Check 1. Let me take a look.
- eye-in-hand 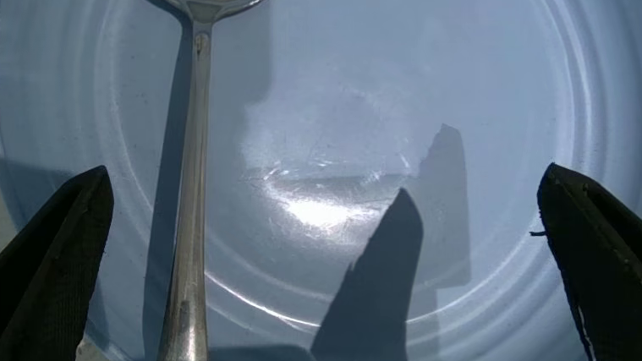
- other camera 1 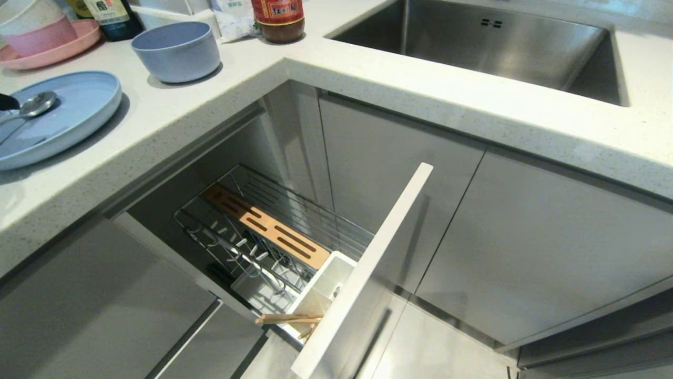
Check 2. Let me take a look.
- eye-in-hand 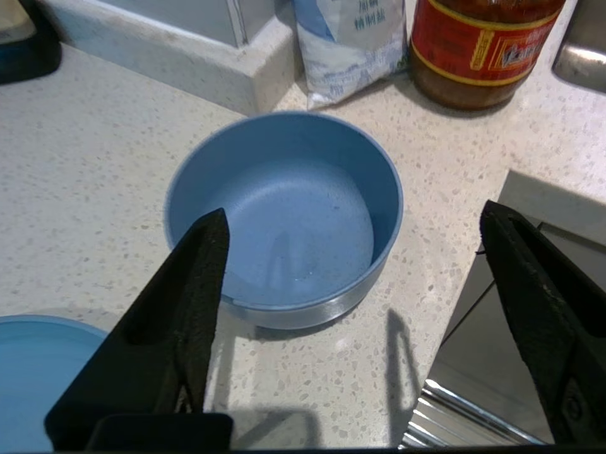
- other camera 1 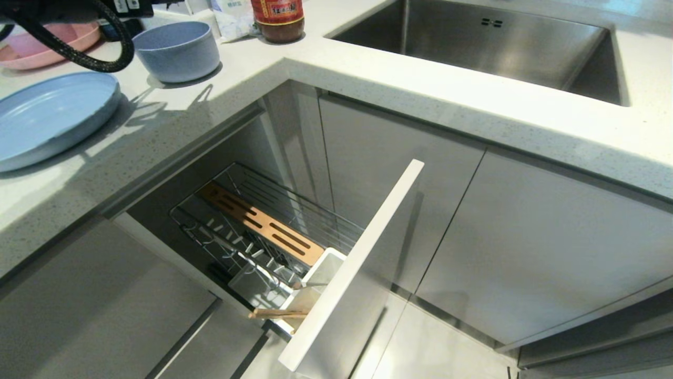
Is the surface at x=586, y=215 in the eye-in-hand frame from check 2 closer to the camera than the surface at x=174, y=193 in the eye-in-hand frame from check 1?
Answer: No
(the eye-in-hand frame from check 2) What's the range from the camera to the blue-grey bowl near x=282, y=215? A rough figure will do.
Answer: Roughly 250 millimetres
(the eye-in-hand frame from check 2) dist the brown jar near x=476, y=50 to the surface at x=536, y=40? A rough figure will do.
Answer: Roughly 35 millimetres
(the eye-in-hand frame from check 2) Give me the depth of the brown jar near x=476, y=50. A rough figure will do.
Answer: Roughly 239 millimetres
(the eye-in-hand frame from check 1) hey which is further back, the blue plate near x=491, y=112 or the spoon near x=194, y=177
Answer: The blue plate
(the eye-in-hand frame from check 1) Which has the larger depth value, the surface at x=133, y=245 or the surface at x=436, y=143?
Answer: The surface at x=436, y=143
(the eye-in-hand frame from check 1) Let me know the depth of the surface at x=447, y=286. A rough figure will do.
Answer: Roughly 164 millimetres
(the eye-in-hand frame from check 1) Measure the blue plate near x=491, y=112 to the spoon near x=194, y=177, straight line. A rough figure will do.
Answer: Roughly 95 millimetres
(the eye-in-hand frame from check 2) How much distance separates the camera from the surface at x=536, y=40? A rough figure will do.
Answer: Roughly 235 millimetres
